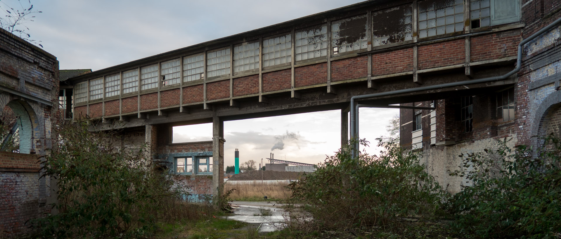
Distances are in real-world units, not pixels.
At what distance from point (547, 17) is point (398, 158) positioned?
4.82 m

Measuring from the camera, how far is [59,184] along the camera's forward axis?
8.89 metres

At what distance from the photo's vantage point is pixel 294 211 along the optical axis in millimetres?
10422

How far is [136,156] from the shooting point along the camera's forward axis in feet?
34.6

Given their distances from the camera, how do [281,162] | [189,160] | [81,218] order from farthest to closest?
[281,162], [189,160], [81,218]

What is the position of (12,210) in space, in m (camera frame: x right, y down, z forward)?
(-6.07, 2.06, 9.12)

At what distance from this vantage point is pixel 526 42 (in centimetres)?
1010

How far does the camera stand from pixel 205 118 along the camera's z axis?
54.0 ft

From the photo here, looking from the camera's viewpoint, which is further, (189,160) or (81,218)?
(189,160)

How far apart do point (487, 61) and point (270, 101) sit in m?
7.07

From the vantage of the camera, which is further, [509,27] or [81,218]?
[509,27]

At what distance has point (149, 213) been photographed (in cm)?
980

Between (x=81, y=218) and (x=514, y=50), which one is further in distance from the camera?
(x=514, y=50)

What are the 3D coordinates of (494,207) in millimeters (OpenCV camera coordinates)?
(4221, 1740, 7945)

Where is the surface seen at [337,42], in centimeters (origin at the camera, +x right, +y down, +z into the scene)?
(181, -244, 1282)

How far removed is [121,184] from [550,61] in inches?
406

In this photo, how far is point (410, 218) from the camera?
10797mm

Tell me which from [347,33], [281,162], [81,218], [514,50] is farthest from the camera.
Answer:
[281,162]

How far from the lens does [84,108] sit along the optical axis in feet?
62.8

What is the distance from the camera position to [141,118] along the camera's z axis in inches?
688

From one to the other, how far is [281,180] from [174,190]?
30.2 meters

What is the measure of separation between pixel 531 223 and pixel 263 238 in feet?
16.7

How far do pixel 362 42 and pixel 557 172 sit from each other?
6348mm
